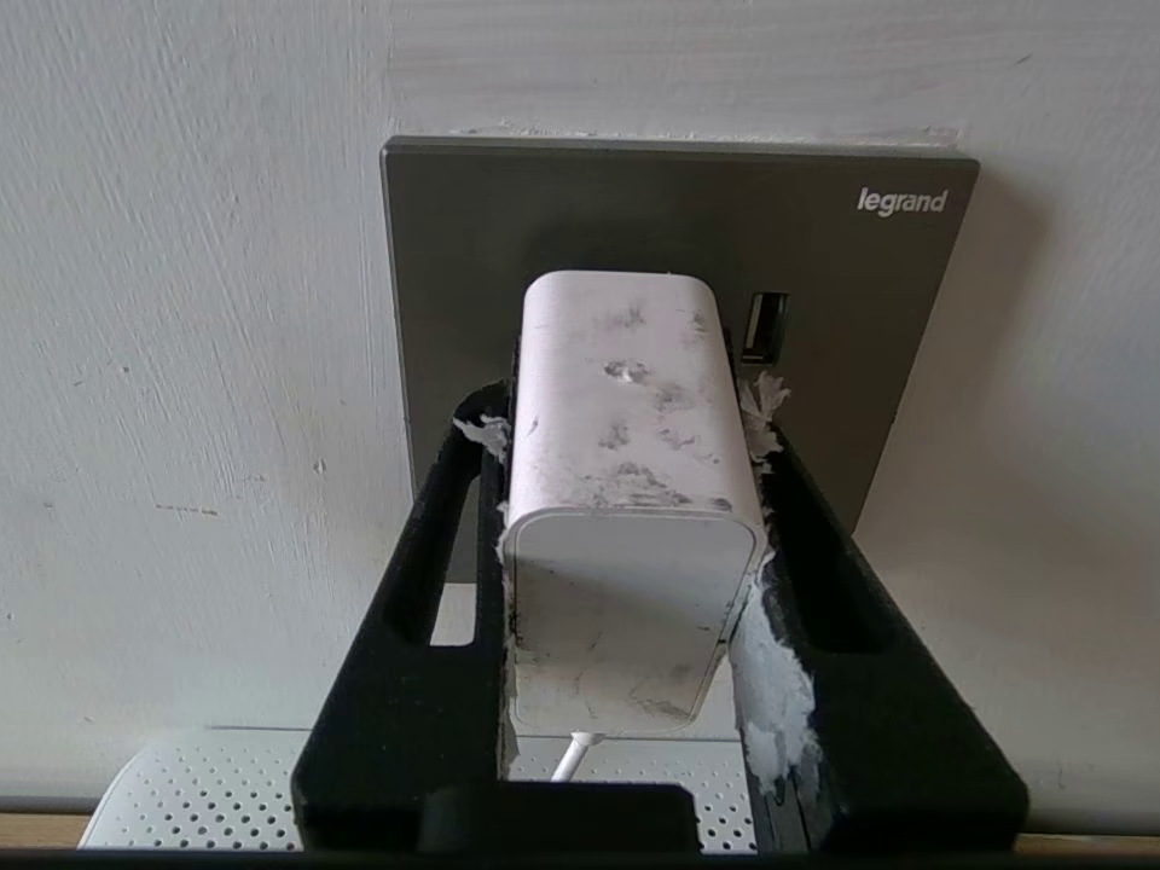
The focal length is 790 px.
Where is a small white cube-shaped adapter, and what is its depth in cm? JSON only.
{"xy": [633, 541], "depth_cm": 8.7}
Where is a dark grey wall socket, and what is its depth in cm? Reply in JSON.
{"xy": [811, 231], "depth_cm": 11.7}
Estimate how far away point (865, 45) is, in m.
0.110
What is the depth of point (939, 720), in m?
0.071
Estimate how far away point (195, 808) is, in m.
0.183
